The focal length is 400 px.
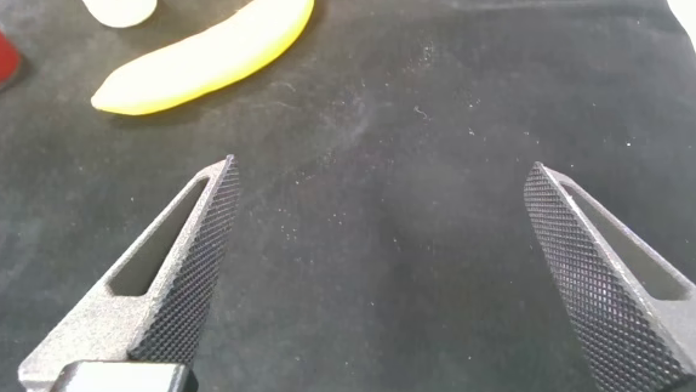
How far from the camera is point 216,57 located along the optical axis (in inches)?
10.23

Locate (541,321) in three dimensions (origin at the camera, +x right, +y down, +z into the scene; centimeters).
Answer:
(10.0, 6.4, 20.1)

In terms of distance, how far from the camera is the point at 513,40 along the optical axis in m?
0.29

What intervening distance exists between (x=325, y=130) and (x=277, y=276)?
0.328ft

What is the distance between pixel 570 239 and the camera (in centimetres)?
10.3

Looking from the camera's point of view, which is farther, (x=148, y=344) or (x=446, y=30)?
(x=446, y=30)

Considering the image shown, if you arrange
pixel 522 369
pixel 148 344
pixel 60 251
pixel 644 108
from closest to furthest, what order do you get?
pixel 148 344
pixel 522 369
pixel 60 251
pixel 644 108

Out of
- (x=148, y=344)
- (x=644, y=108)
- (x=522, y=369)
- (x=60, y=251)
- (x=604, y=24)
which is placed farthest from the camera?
(x=604, y=24)

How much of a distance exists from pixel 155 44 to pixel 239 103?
0.10 metres

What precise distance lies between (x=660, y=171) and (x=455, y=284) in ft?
0.49

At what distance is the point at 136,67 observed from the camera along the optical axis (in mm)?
258

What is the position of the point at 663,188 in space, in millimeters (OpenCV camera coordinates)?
(190, -4, 232)

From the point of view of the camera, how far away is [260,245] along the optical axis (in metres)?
0.23

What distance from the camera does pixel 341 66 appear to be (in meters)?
0.28

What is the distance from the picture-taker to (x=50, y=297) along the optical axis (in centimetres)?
21.8

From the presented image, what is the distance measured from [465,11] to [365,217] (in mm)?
192

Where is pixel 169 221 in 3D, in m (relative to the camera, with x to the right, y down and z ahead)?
(-0.045, 0.006, 0.101)

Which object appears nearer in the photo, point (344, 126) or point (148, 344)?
point (148, 344)

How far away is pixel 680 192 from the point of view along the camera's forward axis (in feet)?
0.76

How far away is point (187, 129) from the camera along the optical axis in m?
0.27

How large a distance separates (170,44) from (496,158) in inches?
10.04

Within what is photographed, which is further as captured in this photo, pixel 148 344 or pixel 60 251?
pixel 60 251

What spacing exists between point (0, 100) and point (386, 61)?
28.0 centimetres
